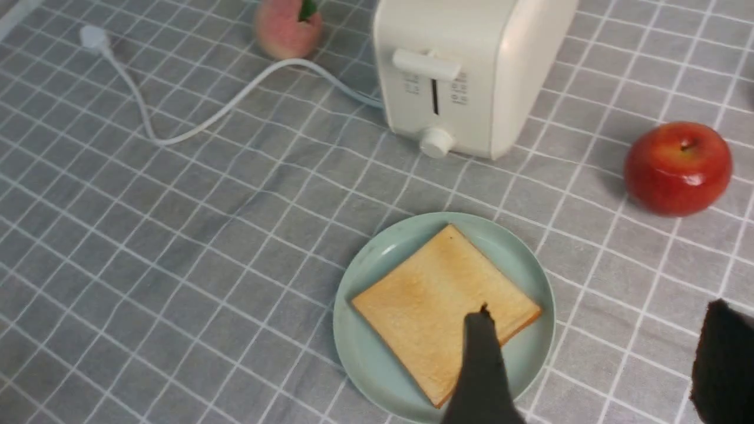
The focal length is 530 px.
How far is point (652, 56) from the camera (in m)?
0.560
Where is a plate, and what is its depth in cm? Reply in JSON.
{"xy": [378, 374], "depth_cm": 44.8}
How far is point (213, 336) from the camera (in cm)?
49.6
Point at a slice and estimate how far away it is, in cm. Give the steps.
Position in the image: (414, 307)
Opposite edges: (395, 354), (493, 264)
Span in the image = sqrt((493 - 395)^2 + (354 - 264)^2) = 133 px
Actual span: about 11.0 cm
Depth = focal length * actual span / span in the image = 530 * 11.0 / 133 = 43.8 cm
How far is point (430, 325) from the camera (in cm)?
43.6
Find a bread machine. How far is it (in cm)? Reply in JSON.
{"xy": [464, 52], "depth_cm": 40.7}
